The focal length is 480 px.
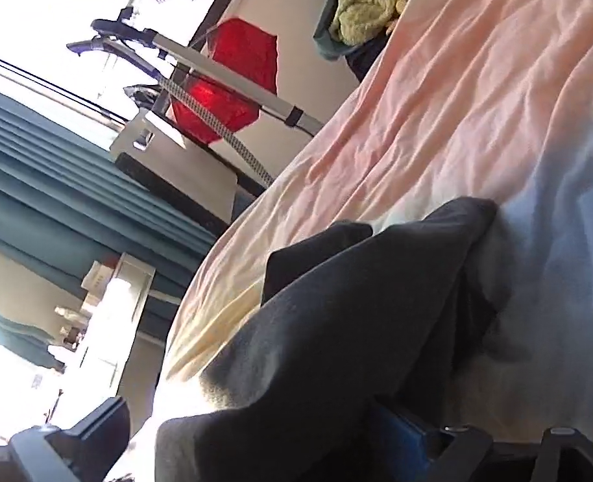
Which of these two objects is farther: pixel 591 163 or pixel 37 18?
pixel 37 18

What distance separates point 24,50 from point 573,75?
211.6 cm

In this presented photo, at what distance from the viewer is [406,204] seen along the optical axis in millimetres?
402

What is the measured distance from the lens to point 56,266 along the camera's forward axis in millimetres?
2034

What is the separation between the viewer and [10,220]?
6.138 ft

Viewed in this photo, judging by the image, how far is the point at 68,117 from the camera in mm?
1714

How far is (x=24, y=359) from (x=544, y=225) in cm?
189.4

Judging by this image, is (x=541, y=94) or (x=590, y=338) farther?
(x=541, y=94)

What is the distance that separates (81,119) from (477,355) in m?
1.867

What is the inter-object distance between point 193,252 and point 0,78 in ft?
3.720

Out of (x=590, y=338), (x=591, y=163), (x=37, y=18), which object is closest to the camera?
(x=590, y=338)

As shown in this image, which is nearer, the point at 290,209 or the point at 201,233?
the point at 290,209

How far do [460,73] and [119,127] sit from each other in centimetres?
173.8

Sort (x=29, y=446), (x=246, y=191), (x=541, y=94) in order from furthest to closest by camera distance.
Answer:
(x=246, y=191), (x=541, y=94), (x=29, y=446)

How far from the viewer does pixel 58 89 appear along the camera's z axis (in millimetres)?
1836

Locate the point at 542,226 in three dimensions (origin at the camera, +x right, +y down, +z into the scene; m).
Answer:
(0.142, -0.012, 0.253)

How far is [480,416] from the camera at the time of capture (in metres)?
0.227

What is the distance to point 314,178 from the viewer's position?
1.888 ft

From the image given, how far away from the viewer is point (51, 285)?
2.039 m

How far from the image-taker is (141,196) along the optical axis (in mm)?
1838

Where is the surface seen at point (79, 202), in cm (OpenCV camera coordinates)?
(-89.6, -17.5, 186.5)

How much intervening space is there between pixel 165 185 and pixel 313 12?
2.979ft

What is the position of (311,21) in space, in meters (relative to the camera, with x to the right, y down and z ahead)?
(0.067, -0.776, 1.577)
